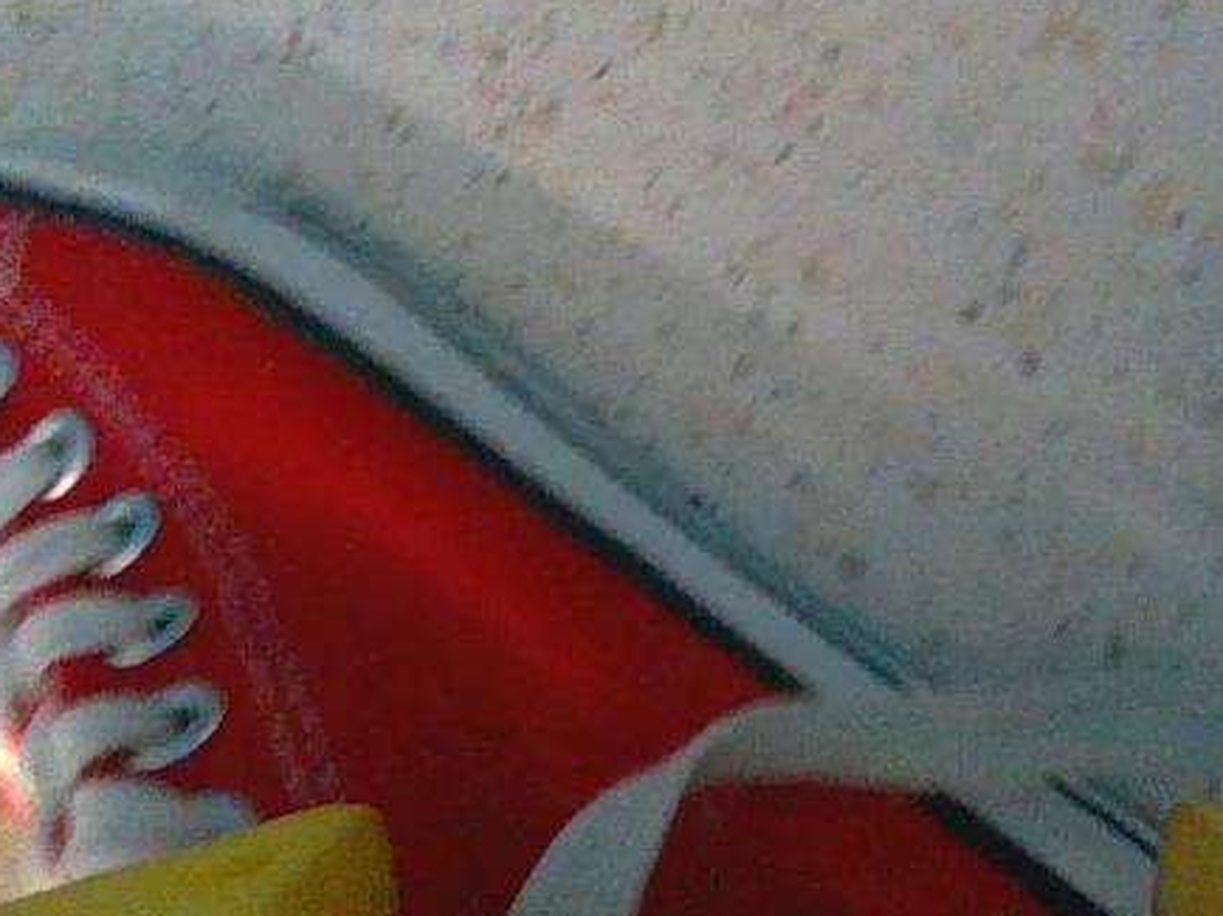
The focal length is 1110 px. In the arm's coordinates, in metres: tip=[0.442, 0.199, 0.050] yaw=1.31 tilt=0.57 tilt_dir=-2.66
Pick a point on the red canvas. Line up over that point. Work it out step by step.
Red canvas: at (412, 638)
Spot straight below the gripper: (853, 780)
Offset right in the picture ≈ -0.046 m
Offset up in the picture ≈ 0.014 m
Picture right, in the arm's axes = (cos(yaw), sin(yaw)) = (cos(1.31), sin(1.31)) = (0.258, 0.966)
Picture up, in the arm's axes = (-sin(yaw), cos(yaw)) = (-0.966, 0.258)
Move = offset right × picture right + offset up × picture up = -0.046 × (0.258, 0.966) + 0.014 × (-0.966, 0.258) = (-0.025, -0.041) m
New position = tip + move = (0.442, 0.199) + (-0.025, -0.041) = (0.417, 0.158) m
Length of the move = √((-0.025)² + (-0.041)²) = 0.048 m
Lined up before the move (within 0.02 m)? 0.048 ≥ 0.02, so no
